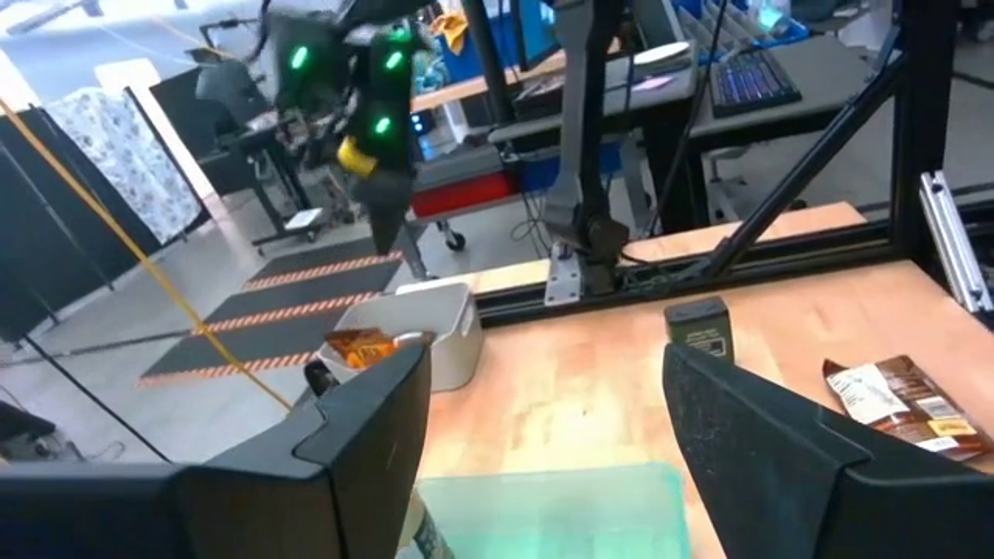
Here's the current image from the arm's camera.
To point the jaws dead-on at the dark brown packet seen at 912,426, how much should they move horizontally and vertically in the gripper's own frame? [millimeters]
316 mm to the right, 186 mm down.
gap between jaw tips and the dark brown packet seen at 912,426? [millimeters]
438 mm.
